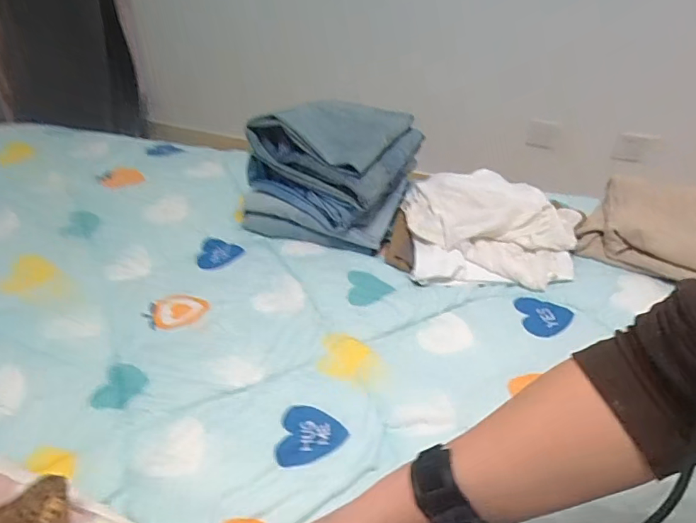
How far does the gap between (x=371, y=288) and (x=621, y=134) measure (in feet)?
3.924

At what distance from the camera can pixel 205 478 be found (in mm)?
565

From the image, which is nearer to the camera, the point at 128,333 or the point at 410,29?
the point at 410,29

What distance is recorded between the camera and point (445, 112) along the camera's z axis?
1290 millimetres

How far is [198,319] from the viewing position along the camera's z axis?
2.468 ft

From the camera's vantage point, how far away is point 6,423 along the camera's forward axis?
0.609 meters

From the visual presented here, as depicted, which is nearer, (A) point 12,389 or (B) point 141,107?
(A) point 12,389

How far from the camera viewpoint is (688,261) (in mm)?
730

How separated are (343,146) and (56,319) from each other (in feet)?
1.830

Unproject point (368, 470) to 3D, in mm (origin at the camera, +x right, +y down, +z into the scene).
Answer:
(26, 259, 574)

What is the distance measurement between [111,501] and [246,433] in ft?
0.553

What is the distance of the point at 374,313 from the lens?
75.7 cm

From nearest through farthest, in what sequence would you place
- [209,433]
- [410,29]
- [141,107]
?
1. [410,29]
2. [209,433]
3. [141,107]

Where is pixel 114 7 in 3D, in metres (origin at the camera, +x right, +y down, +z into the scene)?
(-0.981, -1.065, 1.952)

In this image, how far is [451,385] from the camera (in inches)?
25.78

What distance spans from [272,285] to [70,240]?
1.434 feet

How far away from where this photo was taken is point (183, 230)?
0.914 metres

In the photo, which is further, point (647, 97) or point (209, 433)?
point (647, 97)

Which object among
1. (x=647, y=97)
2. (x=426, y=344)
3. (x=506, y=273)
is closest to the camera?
(x=426, y=344)

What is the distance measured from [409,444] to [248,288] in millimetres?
369

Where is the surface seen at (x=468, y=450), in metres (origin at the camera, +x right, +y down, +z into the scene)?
(0.086, 0.135, 0.330)

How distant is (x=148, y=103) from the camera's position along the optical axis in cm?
213.4

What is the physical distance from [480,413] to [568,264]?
32.4cm
